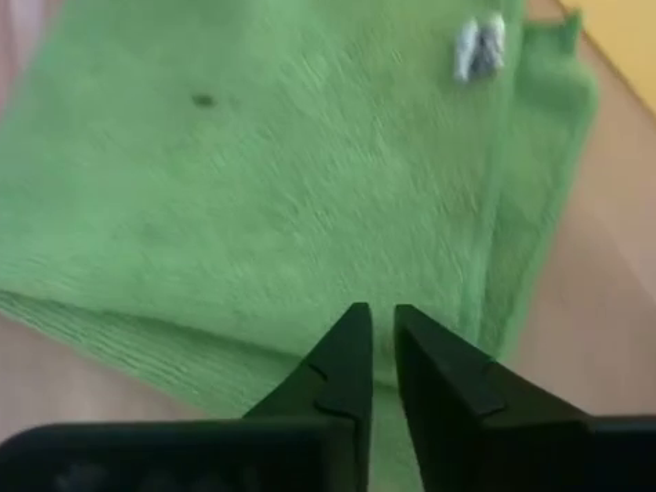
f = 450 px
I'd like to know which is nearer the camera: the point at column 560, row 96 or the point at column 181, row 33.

the point at column 560, row 96

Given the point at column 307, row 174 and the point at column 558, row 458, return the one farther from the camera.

the point at column 307, row 174

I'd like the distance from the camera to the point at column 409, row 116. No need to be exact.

14 centimeters

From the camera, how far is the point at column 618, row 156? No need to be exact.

14 centimeters

